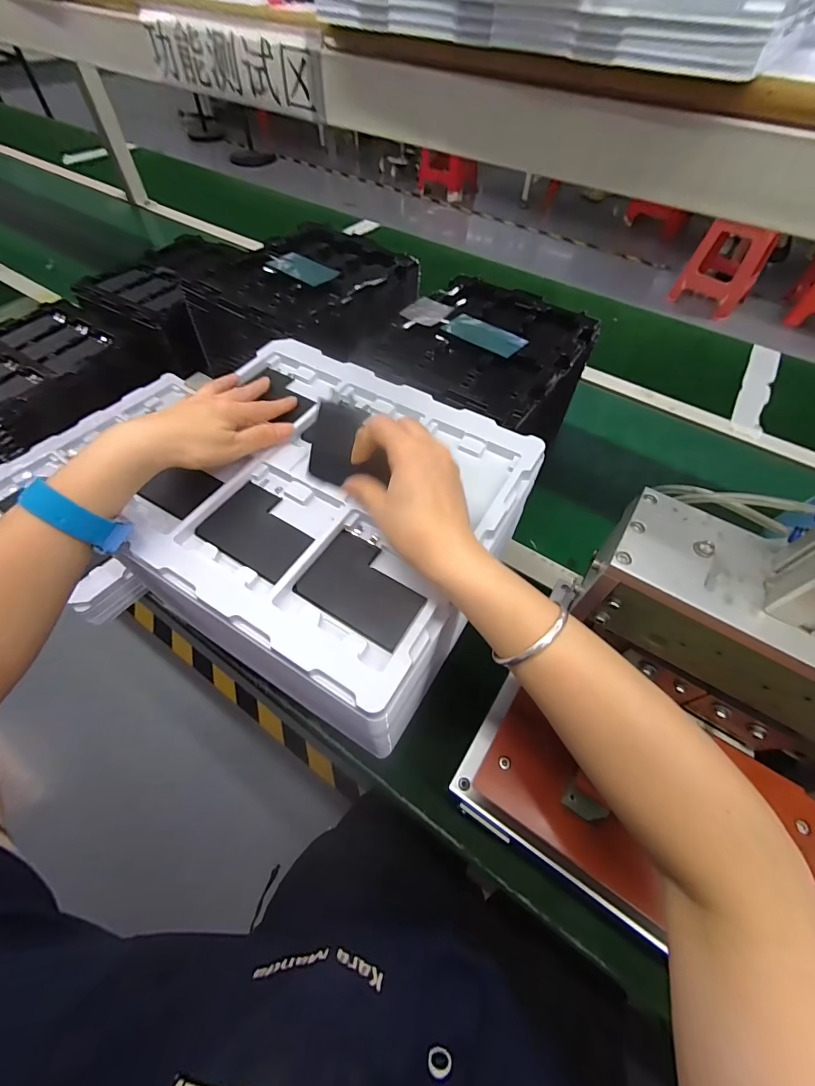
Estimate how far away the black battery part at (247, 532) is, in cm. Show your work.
Edge pixels: (221, 505), (291, 567)
Physical span ≈ 7.4 cm
Span in pixels = √((291 - 221)² + (567 - 505)²) = 94 px
Focal length ≈ 410 px
Depth = focal length × physical span / span in pixels = 410 × 7.4 / 94 = 32.3 cm
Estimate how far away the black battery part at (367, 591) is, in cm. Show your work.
Edge pixels: (316, 559), (412, 623)
Physical span ≈ 8.6 cm
Span in pixels = √((412 - 316)² + (623 - 559)²) = 115 px
Depth = focal length × physical span / span in pixels = 410 × 8.6 / 115 = 30.7 cm
